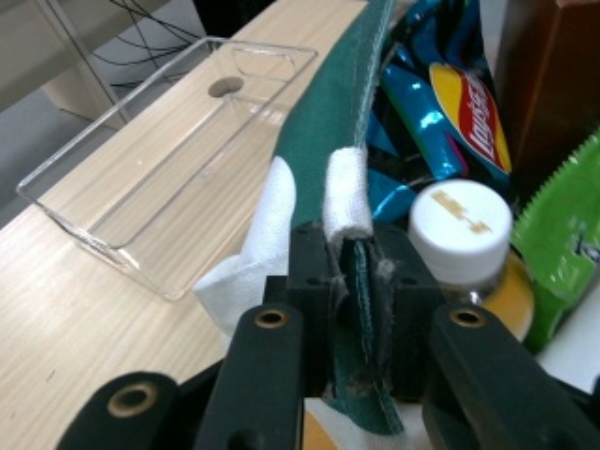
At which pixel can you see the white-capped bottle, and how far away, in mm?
(460, 225), 124 mm

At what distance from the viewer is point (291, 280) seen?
0.079m

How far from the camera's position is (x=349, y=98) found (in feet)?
0.443

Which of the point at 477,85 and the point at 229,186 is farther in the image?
the point at 229,186

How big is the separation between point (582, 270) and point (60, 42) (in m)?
1.708

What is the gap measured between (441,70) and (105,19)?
1658 mm

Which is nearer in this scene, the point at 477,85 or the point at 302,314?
the point at 302,314

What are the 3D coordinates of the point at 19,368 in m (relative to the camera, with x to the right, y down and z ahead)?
(-0.221, 0.113, 0.326)

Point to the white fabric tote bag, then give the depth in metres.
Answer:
(345, 199), 0.099 metres

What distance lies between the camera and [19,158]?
69.34 inches

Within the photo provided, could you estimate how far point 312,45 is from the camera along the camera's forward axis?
55.4 cm

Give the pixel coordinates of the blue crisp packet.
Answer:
[439,104]

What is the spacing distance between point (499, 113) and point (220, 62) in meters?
0.459

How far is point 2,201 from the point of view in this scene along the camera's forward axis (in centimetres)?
158.9

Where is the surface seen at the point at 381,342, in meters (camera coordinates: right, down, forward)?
(0.017, 0.024, 0.083)

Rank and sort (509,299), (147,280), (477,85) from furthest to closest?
1. (147,280)
2. (477,85)
3. (509,299)

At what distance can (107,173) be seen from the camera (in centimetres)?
46.6

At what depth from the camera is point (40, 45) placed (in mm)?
1377

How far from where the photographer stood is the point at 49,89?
1.849 metres

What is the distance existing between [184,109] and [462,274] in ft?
1.529
